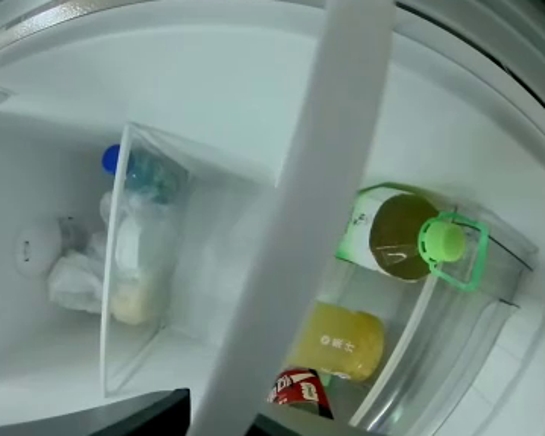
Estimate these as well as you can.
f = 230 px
Not the pixel distance, the real one: how far is the point at column 84, row 380 from the point at column 407, row 275?
=> 19.3 inches
Is the point at column 176, row 316 located more distant from the camera compared to the point at column 258, row 161?
=> yes
How far apart, point to point, are the point at column 308, row 375 and the point at column 381, row 187?
=> 12.1 inches
Let me know the depth of the point at column 84, row 380.
=> 9.1 inches
What distance separates the point at column 407, row 275 from the camera?
=> 8.9 inches
depth of the point at column 381, row 187
=> 10.4 inches
Along the viewing direction, how far away is the point at column 6, row 344?
=> 7.0 inches
Guess how far the point at column 308, row 375 is from the lens.
=> 13.4 inches
